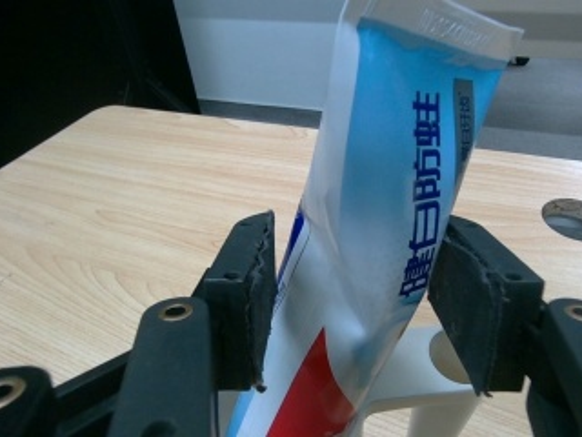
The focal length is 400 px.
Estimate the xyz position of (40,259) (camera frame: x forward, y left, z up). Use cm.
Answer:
(32.6, 19.7, -3.2)

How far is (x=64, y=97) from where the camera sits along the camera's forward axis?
1386 millimetres

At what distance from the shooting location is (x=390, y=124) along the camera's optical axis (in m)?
0.067

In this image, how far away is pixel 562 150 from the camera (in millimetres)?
1344

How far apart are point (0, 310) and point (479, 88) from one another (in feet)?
1.102

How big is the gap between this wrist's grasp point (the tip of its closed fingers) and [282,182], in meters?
0.258

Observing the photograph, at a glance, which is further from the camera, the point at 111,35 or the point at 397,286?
the point at 111,35

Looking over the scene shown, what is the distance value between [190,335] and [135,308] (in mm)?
236

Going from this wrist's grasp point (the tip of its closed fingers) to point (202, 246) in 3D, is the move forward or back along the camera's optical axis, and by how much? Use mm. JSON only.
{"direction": "forward", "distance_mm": 203}

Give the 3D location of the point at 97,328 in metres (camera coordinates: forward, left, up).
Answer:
(0.268, 0.126, -0.072)

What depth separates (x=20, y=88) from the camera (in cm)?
127.3

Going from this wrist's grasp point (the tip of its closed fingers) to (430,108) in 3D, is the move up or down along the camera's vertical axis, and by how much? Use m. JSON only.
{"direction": "up", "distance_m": 0.026}

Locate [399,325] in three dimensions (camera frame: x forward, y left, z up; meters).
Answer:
(0.081, -0.023, -0.022)

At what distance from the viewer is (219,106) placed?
70.87 inches

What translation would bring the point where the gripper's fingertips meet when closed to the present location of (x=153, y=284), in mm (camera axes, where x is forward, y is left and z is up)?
(179, 115, -41)

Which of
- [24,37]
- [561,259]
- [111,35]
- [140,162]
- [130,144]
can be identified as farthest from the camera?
[111,35]

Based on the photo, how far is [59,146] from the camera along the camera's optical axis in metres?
0.466

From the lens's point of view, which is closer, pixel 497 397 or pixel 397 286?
pixel 397 286

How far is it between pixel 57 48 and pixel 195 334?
5.078 feet

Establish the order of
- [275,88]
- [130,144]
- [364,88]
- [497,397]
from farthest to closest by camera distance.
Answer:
[275,88]
[130,144]
[497,397]
[364,88]

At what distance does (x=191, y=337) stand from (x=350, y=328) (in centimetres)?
3.3

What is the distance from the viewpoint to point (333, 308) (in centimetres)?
8.1

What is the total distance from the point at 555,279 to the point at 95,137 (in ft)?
1.576

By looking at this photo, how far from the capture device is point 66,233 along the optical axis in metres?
0.347

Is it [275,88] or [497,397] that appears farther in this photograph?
[275,88]

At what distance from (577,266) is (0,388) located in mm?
307

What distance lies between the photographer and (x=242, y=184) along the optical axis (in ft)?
1.212
